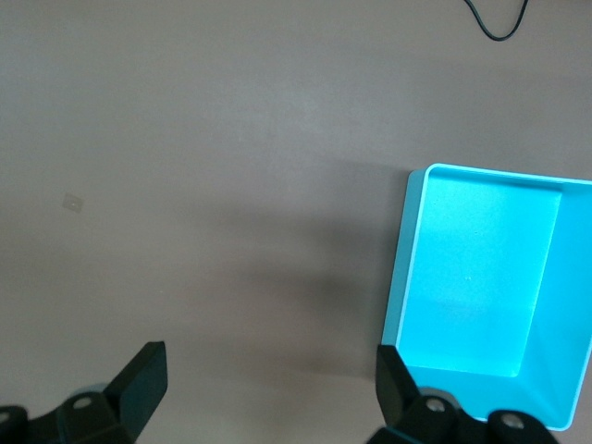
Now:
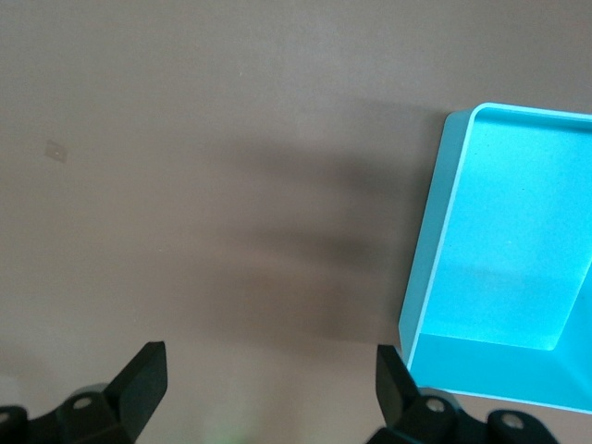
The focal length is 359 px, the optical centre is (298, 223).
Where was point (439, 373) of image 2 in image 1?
hidden
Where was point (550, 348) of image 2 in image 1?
[514, 374]
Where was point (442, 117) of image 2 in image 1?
[406, 174]
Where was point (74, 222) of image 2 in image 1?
[82, 266]
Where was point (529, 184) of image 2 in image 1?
[480, 229]
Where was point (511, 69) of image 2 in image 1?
[456, 138]
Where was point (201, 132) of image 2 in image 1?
[204, 187]
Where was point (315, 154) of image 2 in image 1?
[302, 205]
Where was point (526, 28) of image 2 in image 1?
[465, 107]
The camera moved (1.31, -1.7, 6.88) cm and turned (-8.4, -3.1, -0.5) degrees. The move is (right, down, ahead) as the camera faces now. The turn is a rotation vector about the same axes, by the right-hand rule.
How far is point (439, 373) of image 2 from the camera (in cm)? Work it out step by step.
Same point in image 1: hidden, so can't triangulate
Depth: about 43.7 cm
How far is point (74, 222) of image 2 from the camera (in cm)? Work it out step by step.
Same point in image 1: (82, 266)
Lens distortion: small
With the camera's turn undone = (82, 266) rotated by (8.4, 3.1, 0.5) degrees = (109, 211)
Disparity in x = 109 - 74 = 35 px
Pixels from centre = 109 - 298 = -189 px
Depth = (focal length * move right - pixels from centre * move ahead) / disparity = (359 * 1.31 - (-189) * 6.88) / 35 = (470.29 - (-1300.32)) / 35 = 1770.61 / 35 = 50.6 cm
